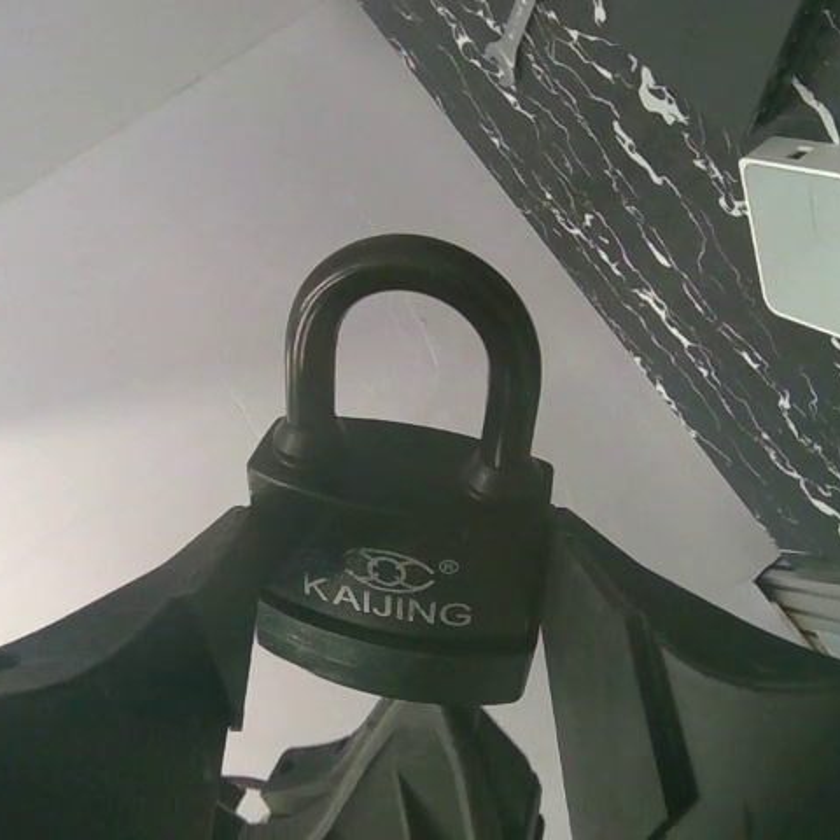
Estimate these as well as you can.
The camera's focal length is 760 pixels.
the padlock @ (399, 602) depth (from camera)	13.5 cm
the silver wrench @ (503, 51) depth (from camera)	55.4 cm
the padlock @ (399, 602) width estimate	5.5 cm
3D dist the silver wrench @ (503, 51) to the padlock @ (399, 602)	52.4 cm
